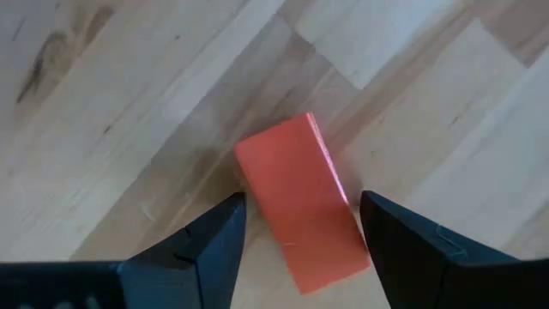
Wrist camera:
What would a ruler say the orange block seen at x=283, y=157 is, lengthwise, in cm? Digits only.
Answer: 6.0
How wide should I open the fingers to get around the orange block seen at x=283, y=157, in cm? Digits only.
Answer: 2.8
